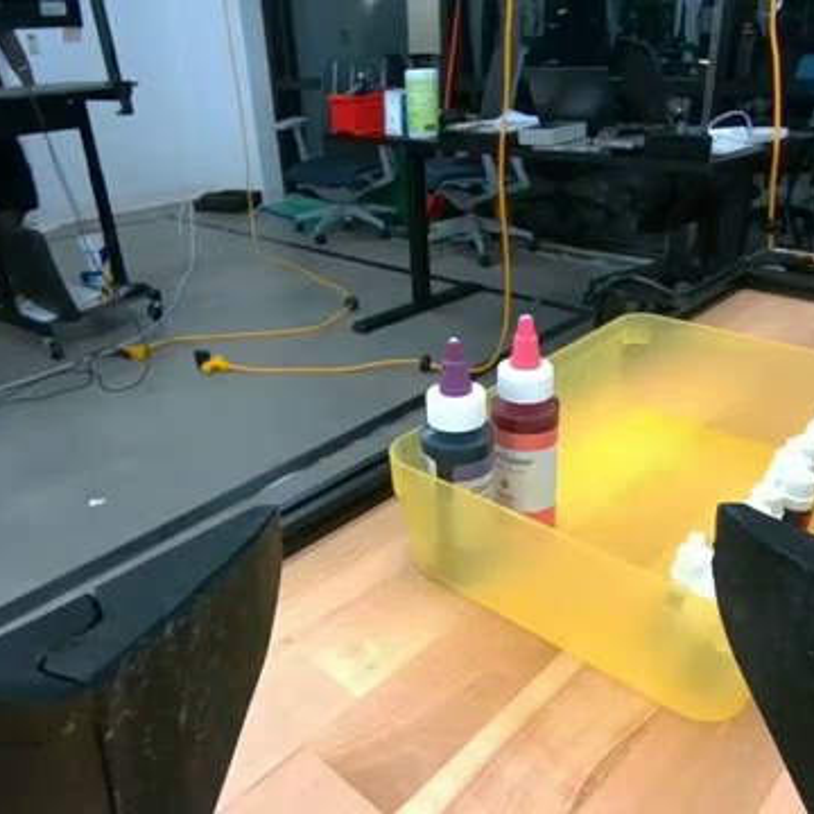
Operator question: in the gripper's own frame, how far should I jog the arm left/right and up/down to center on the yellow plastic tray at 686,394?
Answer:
To center the yellow plastic tray at 686,394 on the tool axis, the gripper moves 16.2 cm to the right and 10.3 cm down.
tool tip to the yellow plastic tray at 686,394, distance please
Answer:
Around 42.7 cm to the yellow plastic tray at 686,394.
